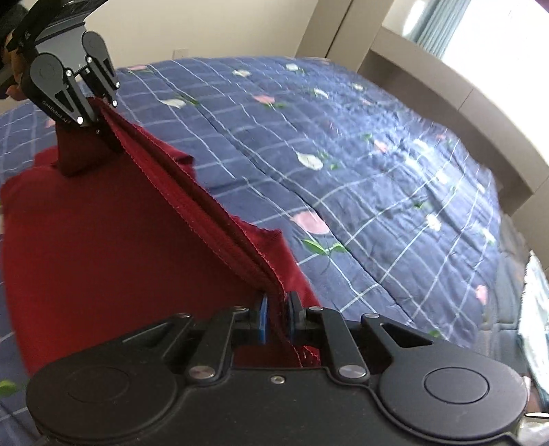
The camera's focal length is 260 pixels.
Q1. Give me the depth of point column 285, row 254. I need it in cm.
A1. It's roughly 26.4 centimetres from the lens.

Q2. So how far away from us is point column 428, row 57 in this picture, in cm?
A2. I'd estimate 105.6 centimetres.

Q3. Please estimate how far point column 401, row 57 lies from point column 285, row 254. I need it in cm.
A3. About 164.5 centimetres, straight-line.

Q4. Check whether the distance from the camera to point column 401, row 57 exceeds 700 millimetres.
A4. Yes

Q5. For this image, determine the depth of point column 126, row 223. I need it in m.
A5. About 0.227 metres from the camera.

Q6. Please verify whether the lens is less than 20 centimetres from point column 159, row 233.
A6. No

